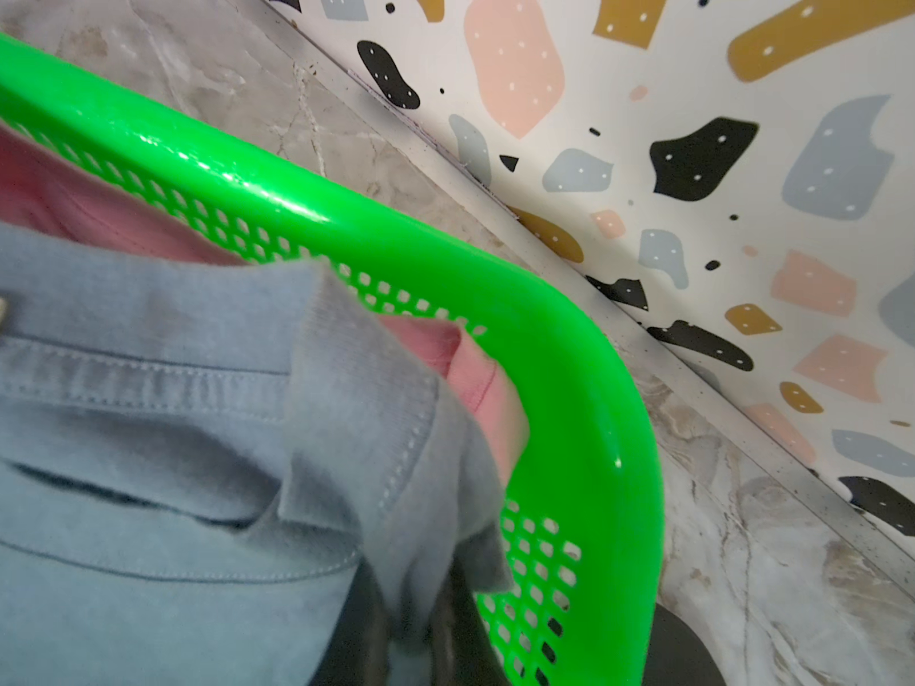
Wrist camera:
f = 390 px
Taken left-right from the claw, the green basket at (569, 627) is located 48 mm to the right.
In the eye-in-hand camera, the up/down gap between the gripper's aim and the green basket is 39 mm down.
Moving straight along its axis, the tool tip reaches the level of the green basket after 7 mm.
